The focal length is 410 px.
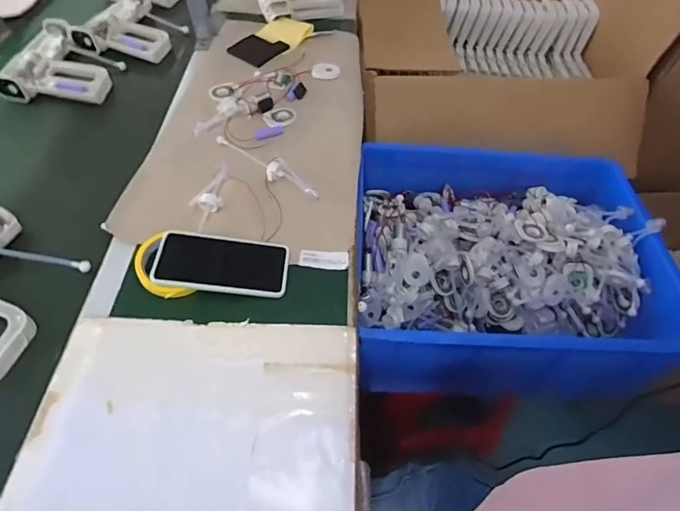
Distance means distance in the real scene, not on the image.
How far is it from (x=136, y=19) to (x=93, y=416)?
88.1 cm

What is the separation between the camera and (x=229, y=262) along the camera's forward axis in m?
0.567

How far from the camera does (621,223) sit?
2.294 feet

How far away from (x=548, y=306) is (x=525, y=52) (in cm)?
87.4

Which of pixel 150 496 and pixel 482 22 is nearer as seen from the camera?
pixel 150 496

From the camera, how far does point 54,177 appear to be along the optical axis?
0.666 m

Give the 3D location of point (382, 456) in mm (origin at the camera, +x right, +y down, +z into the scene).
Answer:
(114, 528, 1106)

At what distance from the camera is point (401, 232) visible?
702 millimetres

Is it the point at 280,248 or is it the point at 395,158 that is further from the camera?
the point at 395,158

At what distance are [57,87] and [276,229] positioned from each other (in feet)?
1.752

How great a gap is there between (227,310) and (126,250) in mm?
176

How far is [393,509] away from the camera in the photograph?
1.727 ft

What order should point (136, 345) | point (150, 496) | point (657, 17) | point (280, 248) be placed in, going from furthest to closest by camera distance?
1. point (657, 17)
2. point (280, 248)
3. point (136, 345)
4. point (150, 496)

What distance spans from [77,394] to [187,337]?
0.123 metres

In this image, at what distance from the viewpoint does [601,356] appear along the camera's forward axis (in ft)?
1.864

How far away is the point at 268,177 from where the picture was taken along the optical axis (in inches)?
25.99

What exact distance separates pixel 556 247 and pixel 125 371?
0.641m

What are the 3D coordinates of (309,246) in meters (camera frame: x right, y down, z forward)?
(-0.044, -0.014, 0.603)

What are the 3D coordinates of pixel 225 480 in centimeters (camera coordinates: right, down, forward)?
(-11.7, 23.0, 44.0)

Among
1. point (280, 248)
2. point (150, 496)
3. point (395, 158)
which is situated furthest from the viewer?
point (395, 158)

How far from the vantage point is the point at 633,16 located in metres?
0.951

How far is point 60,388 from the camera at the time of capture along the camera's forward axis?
479 millimetres

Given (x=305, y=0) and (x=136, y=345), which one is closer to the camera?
(x=136, y=345)
